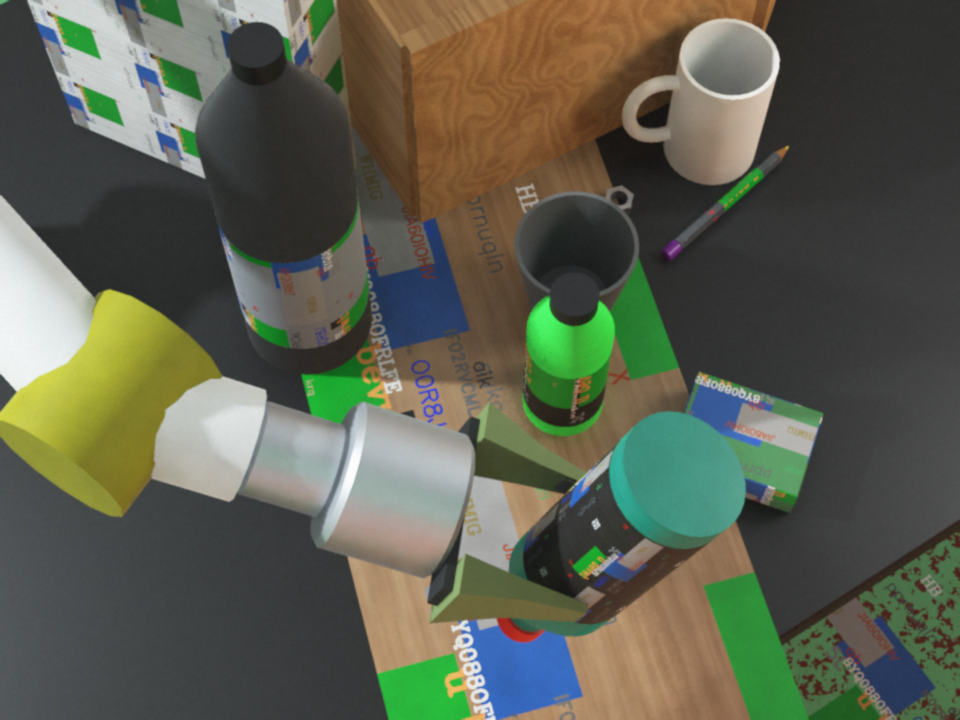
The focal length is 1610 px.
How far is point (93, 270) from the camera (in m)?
1.148
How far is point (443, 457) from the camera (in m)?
0.796
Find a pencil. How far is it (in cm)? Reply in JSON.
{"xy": [722, 205], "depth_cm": 116.2}
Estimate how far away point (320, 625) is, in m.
1.033
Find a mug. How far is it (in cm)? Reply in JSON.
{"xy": [705, 118], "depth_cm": 111.1}
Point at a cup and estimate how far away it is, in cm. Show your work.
Pixel: (576, 244)
Opposite edges: (515, 250), (638, 252)
Apparent size = sqrt((638 - 515)^2 + (252 - 250)^2) = 123 px
Actual size ≈ 8.2 cm
Depth = focal length * actual size / apparent size = 1610 * 8.2 / 123 = 107.3 cm
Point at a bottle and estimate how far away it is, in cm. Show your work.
Pixel: (286, 205)
Opposite edges: (216, 216), (355, 178)
Apparent size = sqrt((355 - 216)^2 + (216 - 178)^2) = 144 px
Actual size ≈ 8.5 cm
Depth = focal length * actual size / apparent size = 1610 * 8.5 / 144 = 95.0 cm
